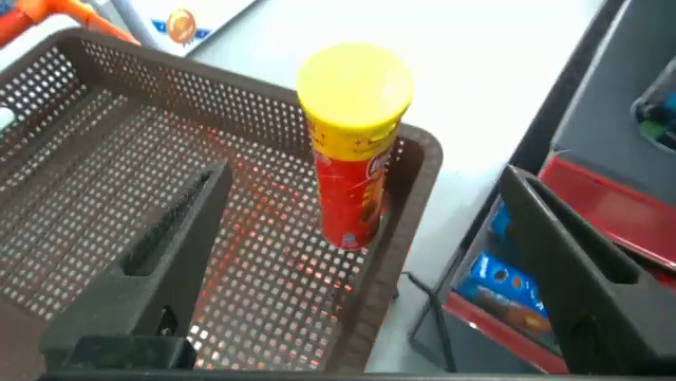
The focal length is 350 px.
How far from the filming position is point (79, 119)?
497mm

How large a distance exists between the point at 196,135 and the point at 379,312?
1.148 ft

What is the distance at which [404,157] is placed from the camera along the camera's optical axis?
36.5cm

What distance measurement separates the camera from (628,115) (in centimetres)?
27.7

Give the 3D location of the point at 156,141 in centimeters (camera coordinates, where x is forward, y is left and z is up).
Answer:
(47.3, 25.0, 7.3)

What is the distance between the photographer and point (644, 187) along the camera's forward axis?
0.25 m

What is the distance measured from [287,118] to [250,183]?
9.5 centimetres

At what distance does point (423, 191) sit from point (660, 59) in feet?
0.77

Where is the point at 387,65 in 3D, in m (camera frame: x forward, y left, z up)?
(0.207, -0.030, 0.078)

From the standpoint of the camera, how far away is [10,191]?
437 mm

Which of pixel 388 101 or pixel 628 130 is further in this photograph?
pixel 628 130

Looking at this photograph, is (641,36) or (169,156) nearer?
(641,36)

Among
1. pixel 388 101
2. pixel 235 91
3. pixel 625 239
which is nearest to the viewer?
pixel 388 101

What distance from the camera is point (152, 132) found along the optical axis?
481 millimetres

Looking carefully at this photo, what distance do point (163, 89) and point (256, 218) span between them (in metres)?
0.23

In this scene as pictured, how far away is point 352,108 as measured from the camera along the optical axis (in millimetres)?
194

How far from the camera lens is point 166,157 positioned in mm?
460

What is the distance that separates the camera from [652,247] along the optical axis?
26.0cm

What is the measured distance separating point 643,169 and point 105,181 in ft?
1.85

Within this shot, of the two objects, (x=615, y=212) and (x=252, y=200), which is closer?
(x=615, y=212)

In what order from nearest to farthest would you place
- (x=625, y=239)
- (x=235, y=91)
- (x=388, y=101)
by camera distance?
(x=388, y=101)
(x=625, y=239)
(x=235, y=91)

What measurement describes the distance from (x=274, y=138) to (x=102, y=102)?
286mm

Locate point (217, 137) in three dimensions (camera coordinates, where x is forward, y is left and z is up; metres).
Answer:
(0.471, 0.165, 0.078)
